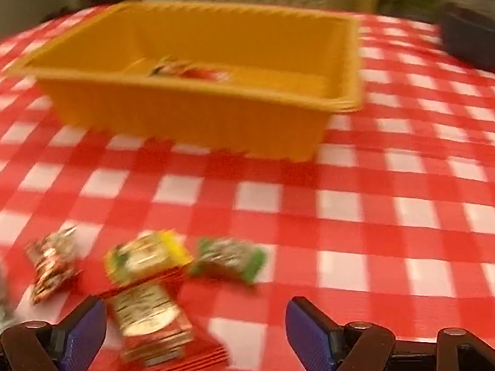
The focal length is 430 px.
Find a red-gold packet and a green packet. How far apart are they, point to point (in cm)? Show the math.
Red-gold packet: at (150, 321), depth ≈ 18.3 cm
Green packet: at (233, 256), depth ≈ 23.2 cm
Gap across the image ≈ 4.6 cm
Depth gap = 23.2 - 18.3 = 4.9 cm
Straight-line distance = sqrt(gap across the image^2 + depth gap^2) = sqrt(4.6^2 + 4.9^2) = 6.7 cm
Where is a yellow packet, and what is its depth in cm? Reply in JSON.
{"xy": [144, 254], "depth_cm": 24.0}
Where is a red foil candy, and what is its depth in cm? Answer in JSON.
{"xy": [52, 262], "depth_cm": 23.1}
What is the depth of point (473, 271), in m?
0.225
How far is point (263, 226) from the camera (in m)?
0.268
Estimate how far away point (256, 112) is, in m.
0.282
